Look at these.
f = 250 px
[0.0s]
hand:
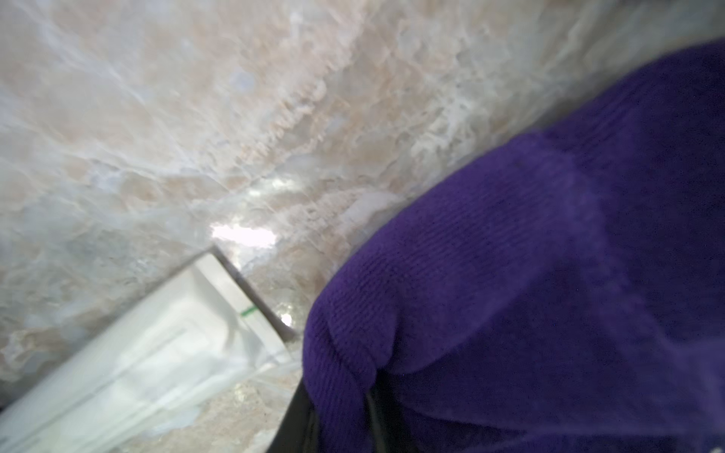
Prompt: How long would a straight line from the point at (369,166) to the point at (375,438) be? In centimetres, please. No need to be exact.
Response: Around 7 cm.

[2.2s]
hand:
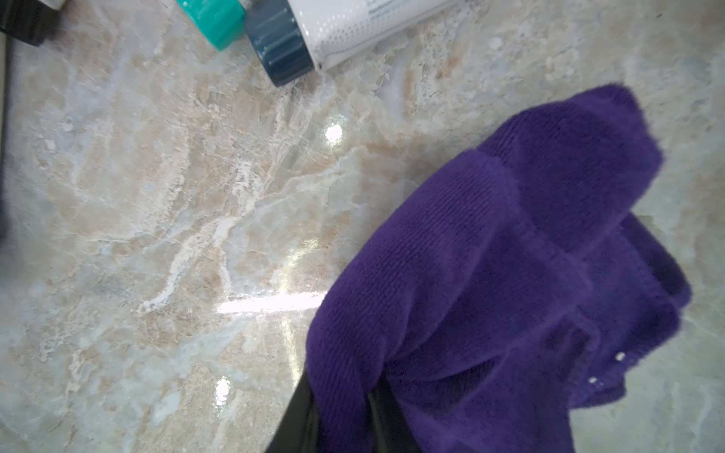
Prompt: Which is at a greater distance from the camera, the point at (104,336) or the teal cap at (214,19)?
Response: The point at (104,336).

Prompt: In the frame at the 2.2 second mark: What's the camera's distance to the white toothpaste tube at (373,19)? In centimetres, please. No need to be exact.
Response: Around 10 cm.

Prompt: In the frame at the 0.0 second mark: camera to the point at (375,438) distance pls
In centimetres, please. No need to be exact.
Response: Around 6 cm.

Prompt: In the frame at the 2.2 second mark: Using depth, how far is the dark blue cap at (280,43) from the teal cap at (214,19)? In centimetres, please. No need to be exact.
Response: Around 3 cm.

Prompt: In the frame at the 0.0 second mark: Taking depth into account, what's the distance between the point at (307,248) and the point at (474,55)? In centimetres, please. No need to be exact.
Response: Around 7 cm.

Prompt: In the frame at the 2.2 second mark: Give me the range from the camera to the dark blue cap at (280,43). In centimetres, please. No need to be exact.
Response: Around 10 cm.

